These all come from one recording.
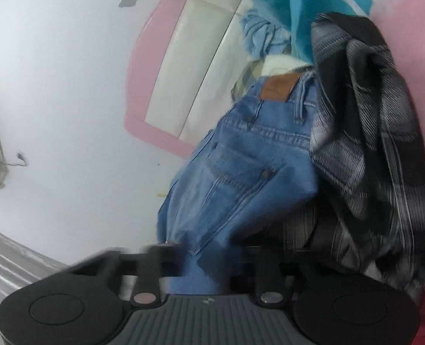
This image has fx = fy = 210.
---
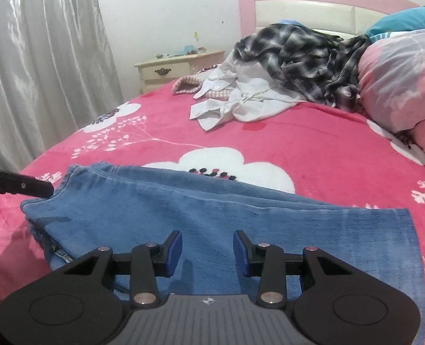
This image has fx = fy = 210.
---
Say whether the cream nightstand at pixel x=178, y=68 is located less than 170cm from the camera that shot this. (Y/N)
Y
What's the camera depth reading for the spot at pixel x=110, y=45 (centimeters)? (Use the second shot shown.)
129cm
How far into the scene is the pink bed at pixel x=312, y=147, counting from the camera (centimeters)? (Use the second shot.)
33cm
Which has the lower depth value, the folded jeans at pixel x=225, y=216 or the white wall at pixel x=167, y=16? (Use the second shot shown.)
the folded jeans
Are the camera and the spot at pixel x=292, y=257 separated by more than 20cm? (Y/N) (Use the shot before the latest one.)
N
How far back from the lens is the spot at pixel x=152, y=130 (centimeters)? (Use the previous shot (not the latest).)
104cm
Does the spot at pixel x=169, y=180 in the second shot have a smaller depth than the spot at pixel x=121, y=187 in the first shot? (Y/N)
Y
